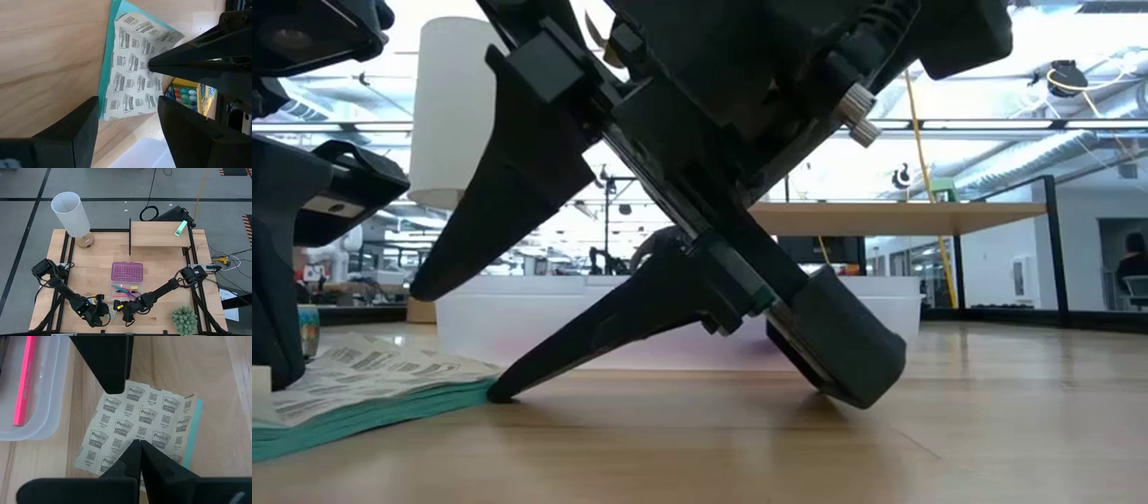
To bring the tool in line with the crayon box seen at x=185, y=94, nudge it right.
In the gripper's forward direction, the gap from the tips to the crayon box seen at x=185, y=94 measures 7.0 cm.
